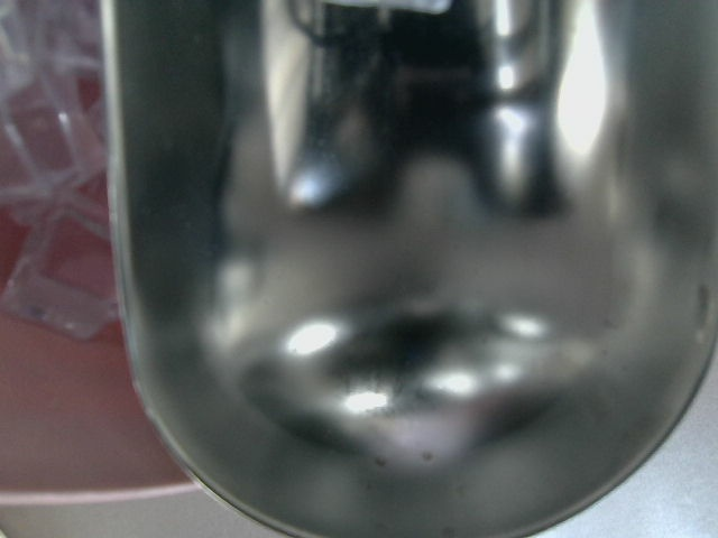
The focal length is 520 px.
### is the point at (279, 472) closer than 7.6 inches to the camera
yes

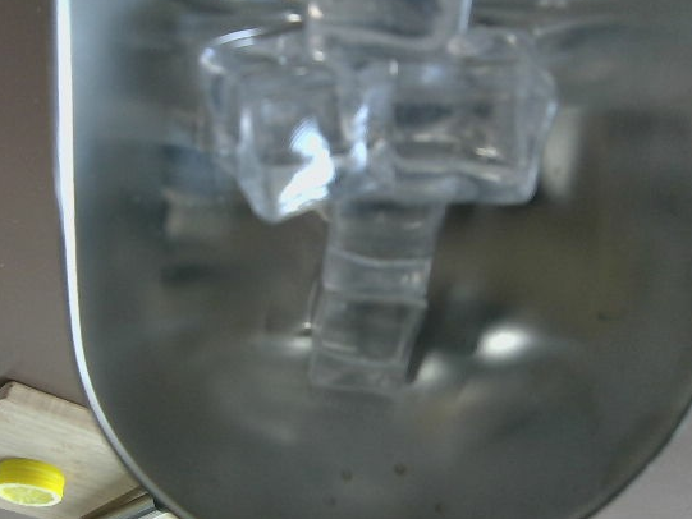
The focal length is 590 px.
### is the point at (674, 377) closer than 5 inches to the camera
no

